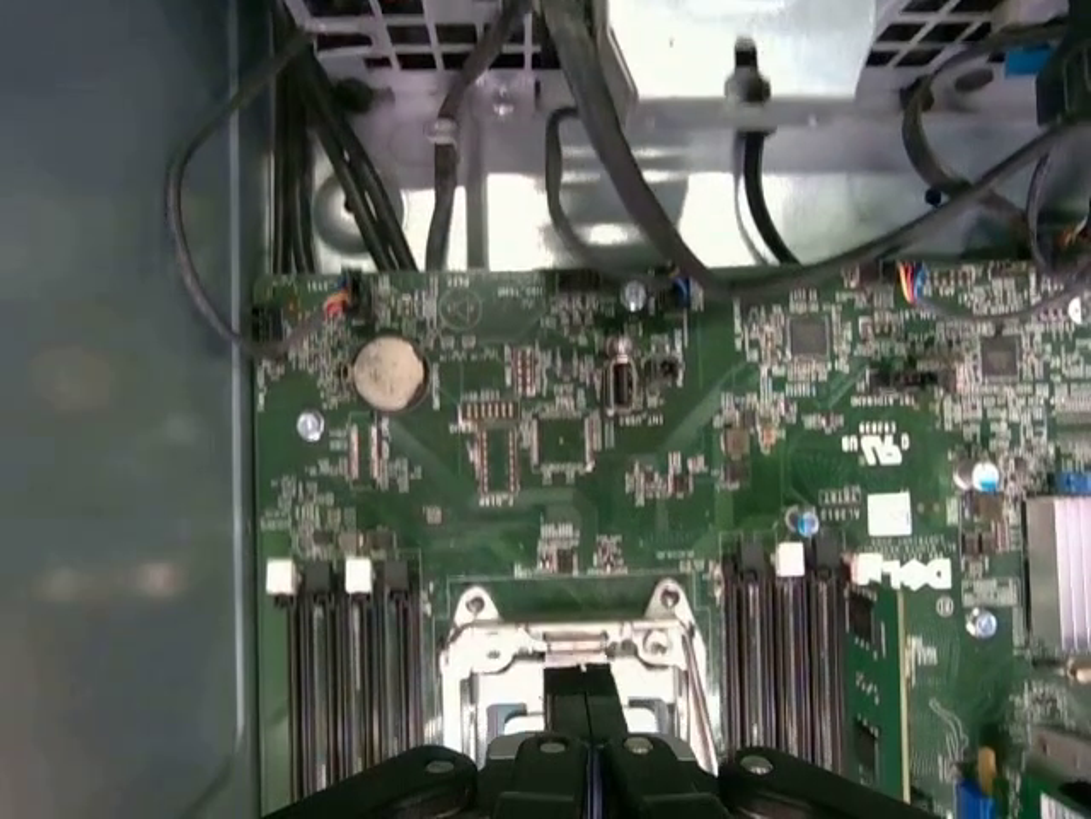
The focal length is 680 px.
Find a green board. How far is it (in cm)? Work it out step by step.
Position in the image: (585, 451)
Edges: (257, 532), (1022, 544)
Size in the image = √((1022 - 257)² + (544 - 532)²) = 765 px
Actual size ≈ 22.5 cm
Distance from the camera = focal length × actual size / size in the image = 680 × 22.5 / 765 = 20.0 cm
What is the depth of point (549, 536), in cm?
19.5
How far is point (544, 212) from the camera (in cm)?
21.2
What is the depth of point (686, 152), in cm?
21.3
